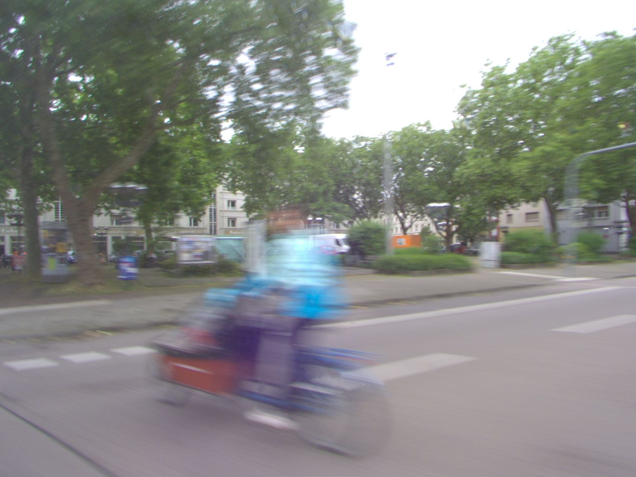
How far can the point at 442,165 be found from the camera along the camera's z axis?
53.0 metres

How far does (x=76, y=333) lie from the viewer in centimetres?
775

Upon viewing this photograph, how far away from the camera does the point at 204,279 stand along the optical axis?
697 inches

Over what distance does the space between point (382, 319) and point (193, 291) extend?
7233mm

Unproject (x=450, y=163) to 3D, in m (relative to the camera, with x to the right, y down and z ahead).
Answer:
(17.62, -9.51, 52.22)

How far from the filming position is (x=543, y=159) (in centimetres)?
3435

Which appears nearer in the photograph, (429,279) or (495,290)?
(495,290)

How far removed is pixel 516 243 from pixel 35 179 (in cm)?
3154

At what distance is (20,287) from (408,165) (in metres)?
46.3

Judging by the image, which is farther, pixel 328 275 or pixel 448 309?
pixel 448 309

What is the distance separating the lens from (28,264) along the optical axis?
20673mm

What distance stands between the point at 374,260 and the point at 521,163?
19939mm

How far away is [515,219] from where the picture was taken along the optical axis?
220 feet

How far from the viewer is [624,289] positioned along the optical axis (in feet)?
45.6

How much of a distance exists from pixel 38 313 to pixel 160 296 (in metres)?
3.23

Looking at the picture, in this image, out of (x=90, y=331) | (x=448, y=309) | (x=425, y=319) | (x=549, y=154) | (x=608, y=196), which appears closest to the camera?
(x=90, y=331)

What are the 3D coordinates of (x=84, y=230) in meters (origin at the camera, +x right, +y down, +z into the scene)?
(-9.22, -0.28, 15.55)

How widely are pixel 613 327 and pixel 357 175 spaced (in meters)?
44.1

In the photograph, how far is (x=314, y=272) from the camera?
9.25 feet

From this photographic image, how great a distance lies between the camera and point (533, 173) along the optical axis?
34.5 metres

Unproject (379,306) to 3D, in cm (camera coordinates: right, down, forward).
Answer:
(179, 191, 1136)

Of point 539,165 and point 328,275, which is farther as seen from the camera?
point 539,165

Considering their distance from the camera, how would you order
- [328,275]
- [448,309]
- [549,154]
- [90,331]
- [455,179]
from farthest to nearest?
1. [455,179]
2. [549,154]
3. [448,309]
4. [90,331]
5. [328,275]
